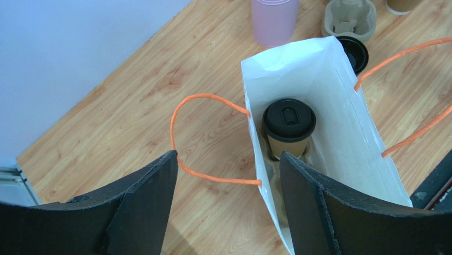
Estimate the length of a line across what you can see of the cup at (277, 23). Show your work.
Physical span ≈ 9.7 cm
Edges: (252, 23), (295, 23)
Span in the image = 295 - 252 = 43 px
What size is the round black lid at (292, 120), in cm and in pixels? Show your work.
Physical span ≈ 8.8 cm
Edges: (262, 120), (315, 120)
Span in the image = 315 - 262 = 53 px
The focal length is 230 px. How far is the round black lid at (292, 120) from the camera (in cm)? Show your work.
Distance from the camera = focal length × physical span / span in the image = 230 × 8.8 / 53 = 38.2 cm
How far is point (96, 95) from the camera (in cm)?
60.6
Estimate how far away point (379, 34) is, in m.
0.539
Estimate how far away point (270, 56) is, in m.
0.273
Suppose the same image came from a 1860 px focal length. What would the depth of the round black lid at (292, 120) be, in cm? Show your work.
Distance from the camera = focal length × physical span / span in the image = 1860 × 8.8 / 53 = 308.8 cm
